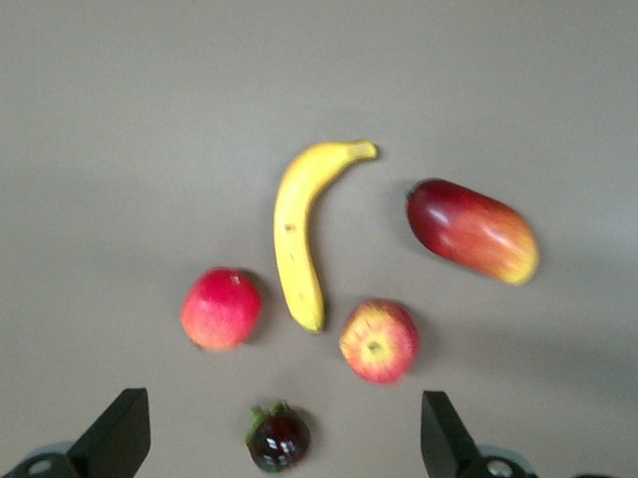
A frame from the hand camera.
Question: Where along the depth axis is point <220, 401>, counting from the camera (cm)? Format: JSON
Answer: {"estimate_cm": 51}

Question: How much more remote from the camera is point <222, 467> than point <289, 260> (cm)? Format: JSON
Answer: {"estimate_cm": 7}

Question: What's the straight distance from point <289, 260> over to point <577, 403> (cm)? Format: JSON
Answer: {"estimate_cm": 30}

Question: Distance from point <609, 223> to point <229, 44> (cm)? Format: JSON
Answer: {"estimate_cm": 40}

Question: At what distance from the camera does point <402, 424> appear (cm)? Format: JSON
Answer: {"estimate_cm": 46}

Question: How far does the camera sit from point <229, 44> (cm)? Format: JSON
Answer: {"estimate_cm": 48}

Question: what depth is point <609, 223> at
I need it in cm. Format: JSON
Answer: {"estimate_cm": 41}

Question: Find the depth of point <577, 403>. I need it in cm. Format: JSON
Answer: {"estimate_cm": 42}

